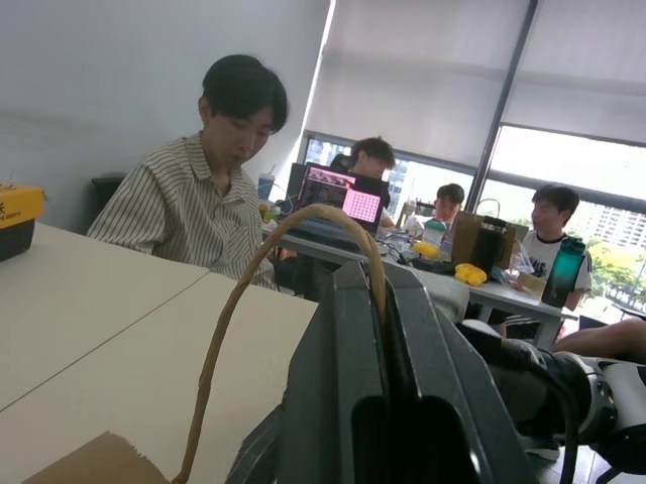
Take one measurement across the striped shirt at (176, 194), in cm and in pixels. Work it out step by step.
True size ≈ 36.1 cm
Edges: (124, 180), (261, 219)
Size in pixels = √((261 − 124)² + (219 − 180)²) = 142 px
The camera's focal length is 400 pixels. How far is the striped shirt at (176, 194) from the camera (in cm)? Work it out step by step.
Distance = focal length × true size ÷ size in pixels = 400 × 36.1 ÷ 142 = 101.7 cm
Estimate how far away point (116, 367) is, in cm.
39.4
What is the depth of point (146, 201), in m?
0.95
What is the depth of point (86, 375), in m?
0.37
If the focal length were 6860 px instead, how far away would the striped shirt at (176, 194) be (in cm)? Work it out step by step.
Distance = focal length × true size ÷ size in pixels = 6860 × 36.1 ÷ 142 = 1744.0 cm
